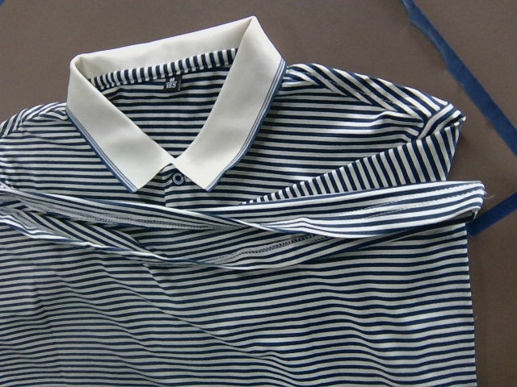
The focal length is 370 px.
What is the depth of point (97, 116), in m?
0.31
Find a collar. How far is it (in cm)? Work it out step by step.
Position in the image: (126, 149)
Endpoints: (165, 39), (197, 184)
Apparent span = sqrt((197 - 165)^2 + (184 - 39)^2) = 148 px
Actual span: about 12.1 cm
Distance = focal length * actual span / apparent span = 370 * 12.1 / 148 = 30.2 cm
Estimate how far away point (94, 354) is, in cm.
35.2
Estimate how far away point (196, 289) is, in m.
0.32
